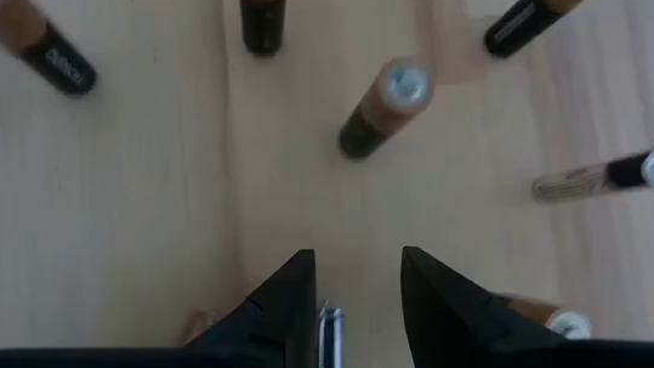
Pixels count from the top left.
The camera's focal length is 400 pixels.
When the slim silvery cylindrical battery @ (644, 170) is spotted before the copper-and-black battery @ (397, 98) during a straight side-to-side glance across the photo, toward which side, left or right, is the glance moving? left
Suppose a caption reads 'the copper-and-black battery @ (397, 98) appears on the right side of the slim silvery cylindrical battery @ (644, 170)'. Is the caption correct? no
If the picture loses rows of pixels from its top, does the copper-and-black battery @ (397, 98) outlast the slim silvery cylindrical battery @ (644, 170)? no
